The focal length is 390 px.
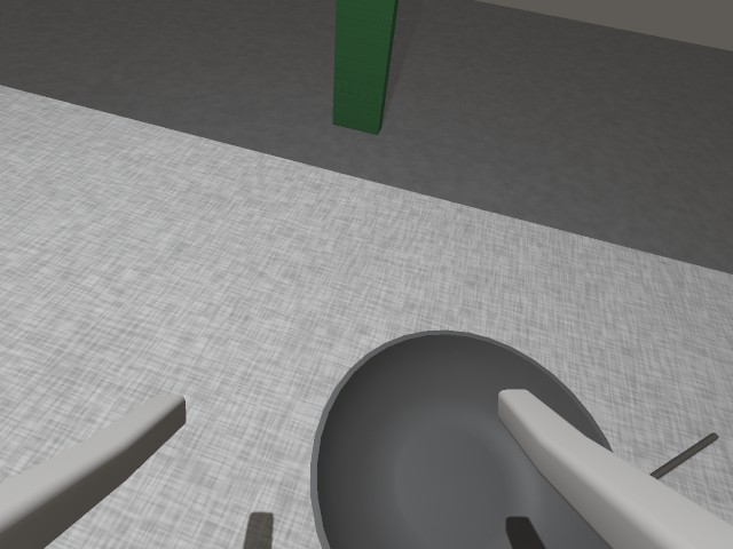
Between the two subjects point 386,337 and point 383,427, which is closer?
point 383,427

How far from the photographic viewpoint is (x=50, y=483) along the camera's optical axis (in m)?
0.075

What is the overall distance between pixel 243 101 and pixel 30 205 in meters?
2.025

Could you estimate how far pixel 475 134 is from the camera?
6.887 ft

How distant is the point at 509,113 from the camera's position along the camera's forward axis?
2290 millimetres

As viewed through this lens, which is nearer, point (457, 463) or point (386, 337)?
point (457, 463)

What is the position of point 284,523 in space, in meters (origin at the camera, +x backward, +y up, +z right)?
(-0.190, -0.121, -0.040)

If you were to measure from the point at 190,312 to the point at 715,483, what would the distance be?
33.2 centimetres

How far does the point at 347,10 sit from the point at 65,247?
5.655 ft

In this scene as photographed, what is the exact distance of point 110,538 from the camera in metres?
0.180

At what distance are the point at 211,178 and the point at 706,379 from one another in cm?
41.4

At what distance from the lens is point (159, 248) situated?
29.4cm

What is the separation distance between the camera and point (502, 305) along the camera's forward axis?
29.0 centimetres

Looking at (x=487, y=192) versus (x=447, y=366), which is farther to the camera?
(x=487, y=192)

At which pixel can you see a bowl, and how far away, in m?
(440,452), 0.214 m

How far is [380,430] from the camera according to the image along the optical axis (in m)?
0.215

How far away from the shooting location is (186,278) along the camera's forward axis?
279 millimetres

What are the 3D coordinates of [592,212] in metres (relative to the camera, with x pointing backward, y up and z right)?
(-1.752, 0.281, 1.017)
